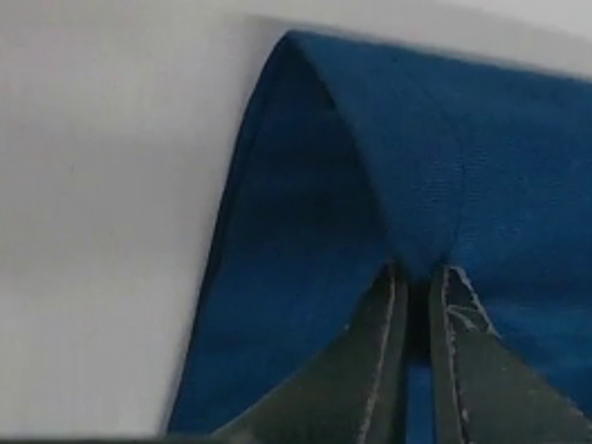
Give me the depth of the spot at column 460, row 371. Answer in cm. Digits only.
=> 9.5
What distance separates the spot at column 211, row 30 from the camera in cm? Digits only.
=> 19.4
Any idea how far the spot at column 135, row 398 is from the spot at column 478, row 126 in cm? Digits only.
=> 9.9
